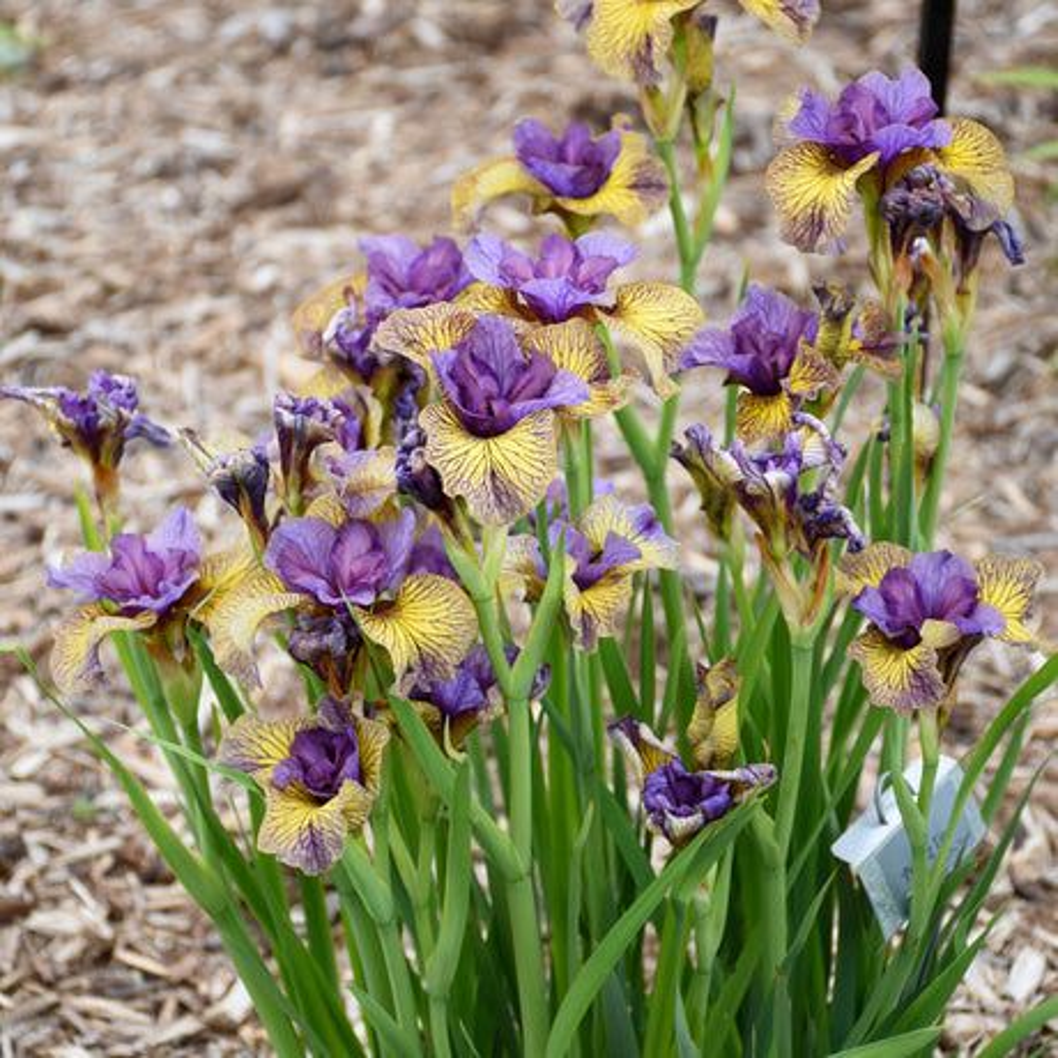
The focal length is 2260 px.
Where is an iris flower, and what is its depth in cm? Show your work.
Location: (343, 592)
Edge pixels: (219, 589), (472, 610)
Size in the image = sqrt((472 - 219)^2 + (610 - 589)^2) = 254 px
Physical size: about 8.8 cm
Depth = focal length * physical size / size in the image = 2260 * 8.8 / 254 = 78.3 cm
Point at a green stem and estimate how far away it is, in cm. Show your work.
Location: (794, 737)
Edge pixels: (783, 861), (803, 629)
Size in the image = sqrt((803 - 783)^2 + (861 - 629)^2) = 233 px
Physical size: about 8.5 cm
Depth = focal length * physical size / size in the image = 2260 * 8.5 / 233 = 82.4 cm
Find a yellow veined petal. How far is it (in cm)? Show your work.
Location: (491, 463)
Edge pixels: (426, 442), (550, 481)
Size in the image = sqrt((550 - 426)^2 + (481 - 442)^2) = 130 px
Physical size: about 4.3 cm
Depth = focal length * physical size / size in the image = 2260 * 4.3 / 130 = 74.8 cm
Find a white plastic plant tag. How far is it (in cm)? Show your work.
Location: (893, 840)
Edge pixels: (868, 895), (960, 769)
Size in the image = sqrt((960 - 868)^2 + (895 - 769)^2) = 156 px
Physical size: about 6.2 cm
Depth = focal length * physical size / size in the image = 2260 * 6.2 / 156 = 89.8 cm
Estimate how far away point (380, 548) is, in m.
0.791
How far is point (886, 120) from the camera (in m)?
0.844
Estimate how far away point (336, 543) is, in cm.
78.3
